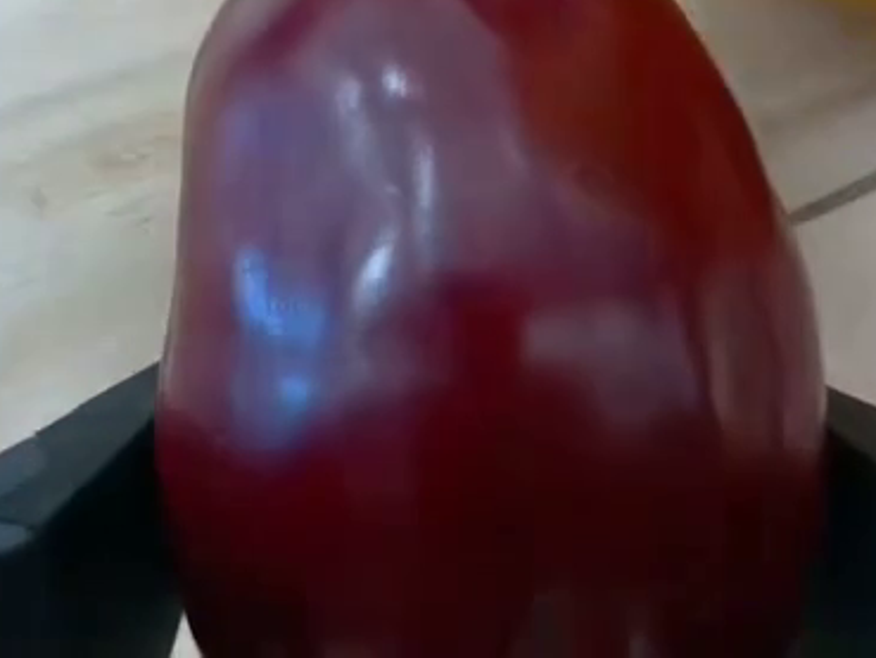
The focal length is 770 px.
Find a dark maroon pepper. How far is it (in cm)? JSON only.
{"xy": [492, 302], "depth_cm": 6.3}
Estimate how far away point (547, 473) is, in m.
0.063
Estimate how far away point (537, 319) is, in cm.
6.3
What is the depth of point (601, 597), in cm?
6.4
